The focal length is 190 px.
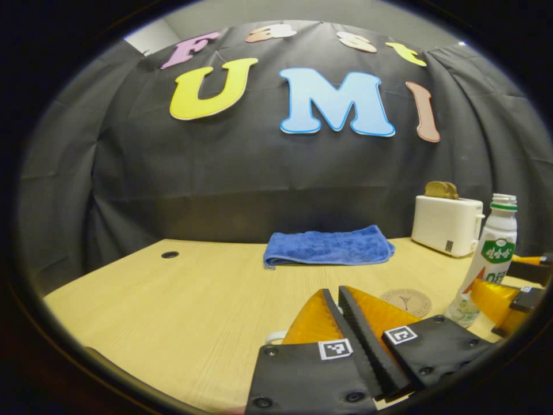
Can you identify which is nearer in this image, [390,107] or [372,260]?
[372,260]

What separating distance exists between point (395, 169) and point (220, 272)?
2.112 feet

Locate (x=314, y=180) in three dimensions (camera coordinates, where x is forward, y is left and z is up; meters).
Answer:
(0.559, -0.120, 0.098)

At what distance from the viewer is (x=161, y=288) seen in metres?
0.29

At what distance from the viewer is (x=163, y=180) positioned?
0.57m

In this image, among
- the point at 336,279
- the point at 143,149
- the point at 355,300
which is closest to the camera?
the point at 355,300

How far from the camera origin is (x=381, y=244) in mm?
441

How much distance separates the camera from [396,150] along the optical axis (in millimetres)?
505

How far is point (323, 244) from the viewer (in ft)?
1.63

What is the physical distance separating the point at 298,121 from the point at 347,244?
45.9cm

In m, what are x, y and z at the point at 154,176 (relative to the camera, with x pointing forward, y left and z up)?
(0.569, 0.461, 0.134)

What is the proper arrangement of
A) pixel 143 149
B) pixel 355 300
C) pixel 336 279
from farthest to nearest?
pixel 143 149
pixel 336 279
pixel 355 300

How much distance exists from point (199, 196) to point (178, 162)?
0.16 m

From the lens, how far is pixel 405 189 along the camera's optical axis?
0.53 meters

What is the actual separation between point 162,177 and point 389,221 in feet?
2.75

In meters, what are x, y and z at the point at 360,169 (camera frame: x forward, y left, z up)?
(0.537, -0.271, 0.143)

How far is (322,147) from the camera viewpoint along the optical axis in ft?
1.77

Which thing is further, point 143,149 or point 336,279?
point 143,149

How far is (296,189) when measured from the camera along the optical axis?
0.57 meters

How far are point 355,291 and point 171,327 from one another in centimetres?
26.6

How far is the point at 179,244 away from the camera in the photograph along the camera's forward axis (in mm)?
610

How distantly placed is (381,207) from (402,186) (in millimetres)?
121

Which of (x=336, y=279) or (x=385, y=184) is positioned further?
(x=385, y=184)
